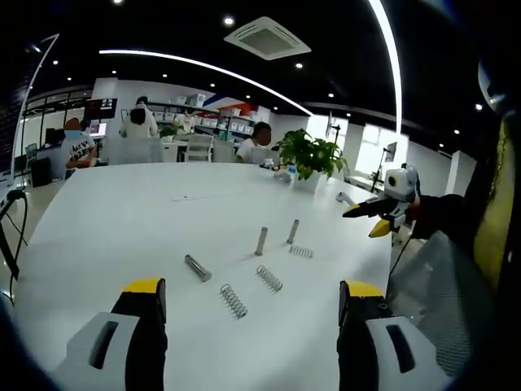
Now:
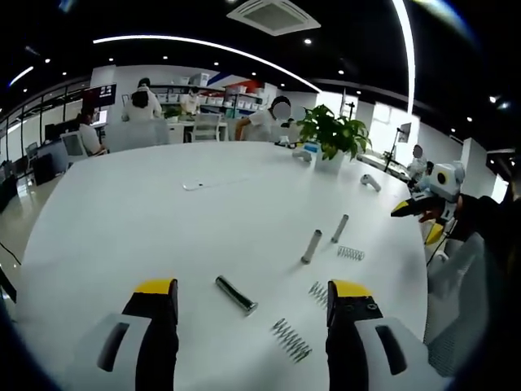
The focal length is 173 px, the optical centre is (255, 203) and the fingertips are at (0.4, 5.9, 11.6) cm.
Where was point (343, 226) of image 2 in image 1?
[295, 229]
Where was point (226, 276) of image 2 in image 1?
[194, 258]
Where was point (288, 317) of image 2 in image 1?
[232, 285]
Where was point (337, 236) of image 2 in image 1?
[291, 238]
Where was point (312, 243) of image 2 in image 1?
[260, 239]
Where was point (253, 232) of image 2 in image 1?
[222, 233]
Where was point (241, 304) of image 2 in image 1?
[200, 273]
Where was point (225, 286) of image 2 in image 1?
[191, 262]
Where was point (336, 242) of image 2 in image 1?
[291, 243]
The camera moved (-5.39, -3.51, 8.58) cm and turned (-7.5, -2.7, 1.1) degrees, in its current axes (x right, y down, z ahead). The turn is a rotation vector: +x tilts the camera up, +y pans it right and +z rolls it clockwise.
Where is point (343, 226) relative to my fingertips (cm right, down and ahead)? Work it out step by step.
In image 1: (295, 229)
Lens distortion: too large to triangulate
Depth by eye ≈ 28.7 cm
Right of the camera ≈ 16.1 cm
Down from the camera ≈ 4.3 cm
Offset = (right, down, depth) − fingertips = (16.1, 4.3, 28.7) − (0.4, 5.9, 11.6) = (15.7, -1.6, 17.1) cm
Between the fingers? no
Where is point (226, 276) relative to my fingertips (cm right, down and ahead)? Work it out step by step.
In image 1: (194, 258)
Lens distortion: small
Corrected for the turn = (194, 258) rotated by (7.5, 2.7, -1.1) degrees = (206, 234)
Disparity in y = 234 − 276 = -42 px
Pixels from centre = 234 − 203 = 31 px
Depth = (focal length × move down − pixels from centre × move ahead) / disparity = (173 × (-3.51) − 31 × 8.58) / (-42) = (-607.23 − 265.98) / (-42) = -873.21 / (-42) = 20.8 cm
Right of the camera ≈ -3.8 cm
Down from the camera ≈ 9.5 cm
Offset = (right, down, depth) − fingertips = (-3.8, 9.5, 20.8) − (0.4, 5.9, 11.6) = (-4.2, 3.6, 9.2) cm
Between the fingers? no
